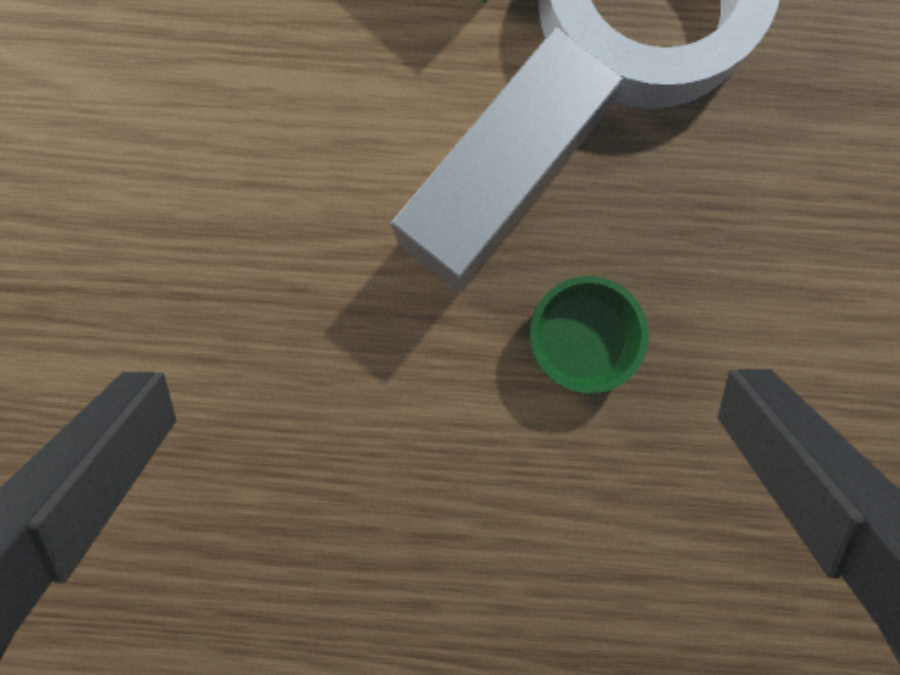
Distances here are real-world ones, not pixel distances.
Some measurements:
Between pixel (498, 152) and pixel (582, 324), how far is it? ~4 inches
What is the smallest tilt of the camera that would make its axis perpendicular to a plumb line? ~85 deg
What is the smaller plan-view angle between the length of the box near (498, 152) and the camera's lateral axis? ~51 deg
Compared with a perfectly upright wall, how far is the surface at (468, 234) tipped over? ~90 deg
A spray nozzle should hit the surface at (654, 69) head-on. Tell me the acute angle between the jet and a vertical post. ~0 deg
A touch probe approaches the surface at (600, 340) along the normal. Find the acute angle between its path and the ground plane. ~90 deg
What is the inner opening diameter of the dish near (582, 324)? ~2 inches
